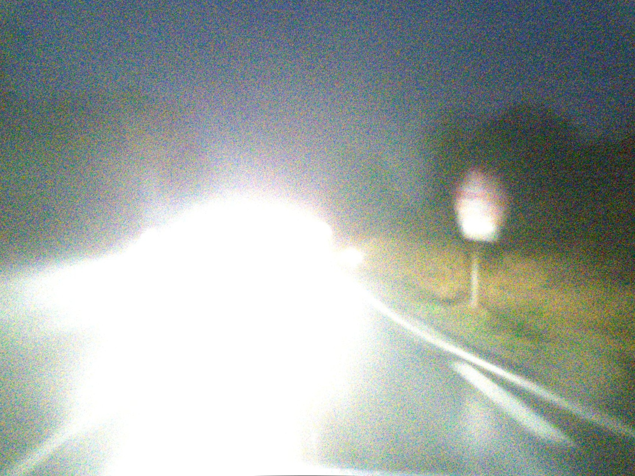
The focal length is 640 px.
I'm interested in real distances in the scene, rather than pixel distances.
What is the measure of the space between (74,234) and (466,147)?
24777 mm

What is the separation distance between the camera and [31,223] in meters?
29.1

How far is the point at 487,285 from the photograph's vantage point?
57.1 feet

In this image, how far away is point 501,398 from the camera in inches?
252

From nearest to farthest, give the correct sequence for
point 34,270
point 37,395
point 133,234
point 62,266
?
point 37,395, point 34,270, point 62,266, point 133,234

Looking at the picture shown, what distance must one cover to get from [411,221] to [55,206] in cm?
2309

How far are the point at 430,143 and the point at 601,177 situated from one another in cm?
367

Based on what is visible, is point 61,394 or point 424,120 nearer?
point 61,394

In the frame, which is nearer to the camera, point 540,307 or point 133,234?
point 540,307

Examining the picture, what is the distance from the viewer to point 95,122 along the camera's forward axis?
161ft

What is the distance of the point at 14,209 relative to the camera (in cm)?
2794

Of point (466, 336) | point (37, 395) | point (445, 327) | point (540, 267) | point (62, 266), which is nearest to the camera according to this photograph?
point (37, 395)

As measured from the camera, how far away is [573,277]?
15658 mm

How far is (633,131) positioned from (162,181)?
88.9 feet

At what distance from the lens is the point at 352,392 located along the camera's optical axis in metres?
6.52

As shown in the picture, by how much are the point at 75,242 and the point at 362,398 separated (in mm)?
29790

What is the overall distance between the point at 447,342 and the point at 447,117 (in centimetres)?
585

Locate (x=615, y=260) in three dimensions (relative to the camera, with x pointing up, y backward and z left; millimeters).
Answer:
(-501, -15082, -6942)

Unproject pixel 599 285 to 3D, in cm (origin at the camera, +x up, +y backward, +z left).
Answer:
(-97, -1402, -612)

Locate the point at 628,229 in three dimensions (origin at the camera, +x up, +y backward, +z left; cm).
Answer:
(16, -1338, -643)

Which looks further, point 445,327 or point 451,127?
point 451,127

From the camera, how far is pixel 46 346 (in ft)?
29.8

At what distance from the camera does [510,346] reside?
9.76 meters
